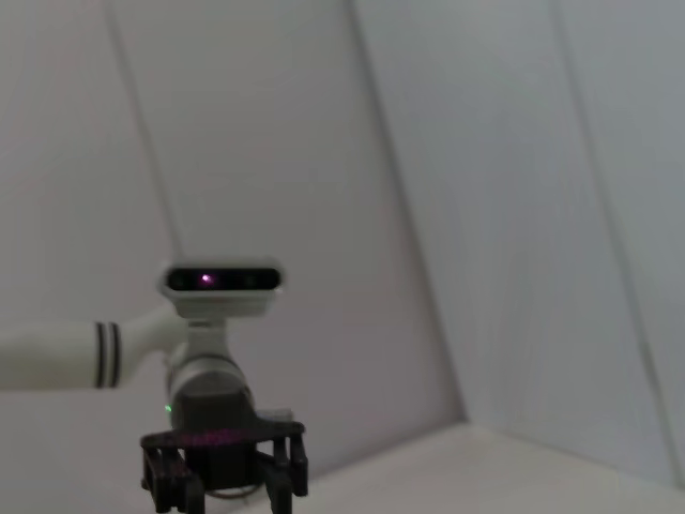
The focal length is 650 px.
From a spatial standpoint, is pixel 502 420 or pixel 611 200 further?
pixel 502 420

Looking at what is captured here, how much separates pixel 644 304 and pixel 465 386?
1.329 ft

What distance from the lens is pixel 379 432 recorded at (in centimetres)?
100.5

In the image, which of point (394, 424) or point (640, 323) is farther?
point (394, 424)

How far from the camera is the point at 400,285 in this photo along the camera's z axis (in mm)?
1043

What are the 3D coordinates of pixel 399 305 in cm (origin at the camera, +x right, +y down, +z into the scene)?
(8.0, 7.4, 104.0)

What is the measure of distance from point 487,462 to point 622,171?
0.425 metres

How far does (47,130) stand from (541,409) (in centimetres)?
73.2

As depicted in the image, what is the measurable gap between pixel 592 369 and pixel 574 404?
6.7 cm

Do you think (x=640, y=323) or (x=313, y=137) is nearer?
(x=640, y=323)

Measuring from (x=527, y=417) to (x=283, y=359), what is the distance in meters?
0.351

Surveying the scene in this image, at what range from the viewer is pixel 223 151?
0.920m

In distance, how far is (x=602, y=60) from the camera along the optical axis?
623mm

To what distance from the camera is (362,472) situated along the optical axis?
0.917m

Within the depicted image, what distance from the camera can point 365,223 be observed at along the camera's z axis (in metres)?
1.017

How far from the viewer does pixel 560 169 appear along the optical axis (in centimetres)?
71.8

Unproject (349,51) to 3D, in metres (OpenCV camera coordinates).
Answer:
(-0.001, -0.328, 1.025)

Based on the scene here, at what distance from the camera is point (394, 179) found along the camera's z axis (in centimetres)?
104.5

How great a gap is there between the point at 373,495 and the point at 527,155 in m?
0.465

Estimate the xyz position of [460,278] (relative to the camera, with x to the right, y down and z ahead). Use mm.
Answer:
(163, 28, 951)

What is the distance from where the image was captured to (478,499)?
76.0cm
